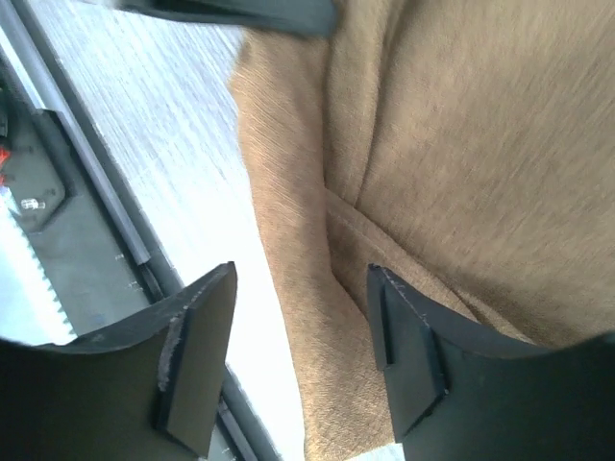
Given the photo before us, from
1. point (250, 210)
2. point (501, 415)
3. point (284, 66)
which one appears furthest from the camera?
point (250, 210)

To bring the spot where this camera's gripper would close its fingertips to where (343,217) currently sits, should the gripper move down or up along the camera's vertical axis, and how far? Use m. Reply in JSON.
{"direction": "up", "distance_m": 0.024}

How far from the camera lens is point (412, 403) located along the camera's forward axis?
0.095 metres

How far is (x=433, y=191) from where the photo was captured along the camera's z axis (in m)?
0.169

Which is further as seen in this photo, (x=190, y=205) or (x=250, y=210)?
(x=190, y=205)

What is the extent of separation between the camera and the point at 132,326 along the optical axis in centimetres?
8.4

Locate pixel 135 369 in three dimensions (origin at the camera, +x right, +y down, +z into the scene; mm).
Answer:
(-31, 25, 66)

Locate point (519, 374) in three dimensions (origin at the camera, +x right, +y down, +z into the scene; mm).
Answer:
(27, 18, 47)

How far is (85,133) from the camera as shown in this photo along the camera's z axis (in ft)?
0.910

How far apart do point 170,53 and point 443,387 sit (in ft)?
0.763

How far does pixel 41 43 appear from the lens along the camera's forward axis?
0.921ft

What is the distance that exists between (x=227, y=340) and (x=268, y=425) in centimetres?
13.9

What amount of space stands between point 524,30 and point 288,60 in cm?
9.9

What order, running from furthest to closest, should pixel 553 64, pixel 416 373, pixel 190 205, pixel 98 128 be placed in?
pixel 98 128 → pixel 190 205 → pixel 553 64 → pixel 416 373

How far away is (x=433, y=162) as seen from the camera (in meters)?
0.167

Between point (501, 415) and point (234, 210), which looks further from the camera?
point (234, 210)

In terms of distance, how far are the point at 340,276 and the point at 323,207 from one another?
0.037 meters

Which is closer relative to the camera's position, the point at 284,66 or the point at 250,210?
the point at 284,66

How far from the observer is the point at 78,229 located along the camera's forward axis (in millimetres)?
298

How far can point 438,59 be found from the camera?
0.158 meters

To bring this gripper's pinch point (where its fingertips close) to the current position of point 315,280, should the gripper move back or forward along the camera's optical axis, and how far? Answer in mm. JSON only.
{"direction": "forward", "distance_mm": 33}

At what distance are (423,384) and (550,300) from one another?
102 mm

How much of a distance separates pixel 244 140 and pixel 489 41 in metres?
0.114

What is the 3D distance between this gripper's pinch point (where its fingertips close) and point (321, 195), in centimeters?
5.3

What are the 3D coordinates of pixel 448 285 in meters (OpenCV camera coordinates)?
(0.065, 0.026, 0.174)

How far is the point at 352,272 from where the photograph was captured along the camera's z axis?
0.191 m

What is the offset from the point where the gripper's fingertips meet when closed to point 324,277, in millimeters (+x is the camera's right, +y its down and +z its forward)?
(10, 5, 35)
